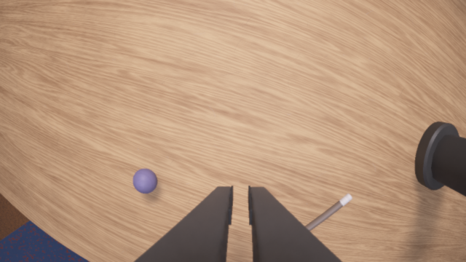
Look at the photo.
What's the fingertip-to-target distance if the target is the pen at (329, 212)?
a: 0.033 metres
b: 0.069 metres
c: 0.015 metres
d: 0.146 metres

d

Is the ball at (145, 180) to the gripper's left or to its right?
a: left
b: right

a

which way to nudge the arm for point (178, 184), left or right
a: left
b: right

a

